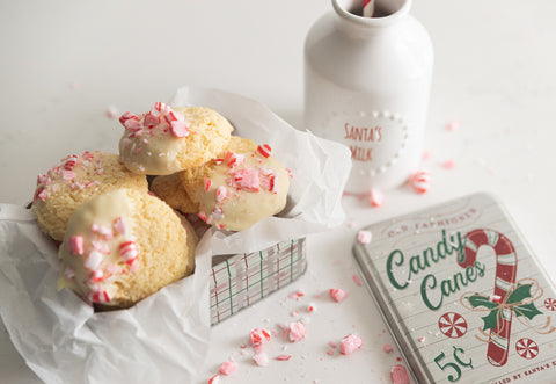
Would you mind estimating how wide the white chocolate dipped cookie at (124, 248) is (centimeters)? 6.2
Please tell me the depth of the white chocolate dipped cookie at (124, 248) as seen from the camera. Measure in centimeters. 51.3
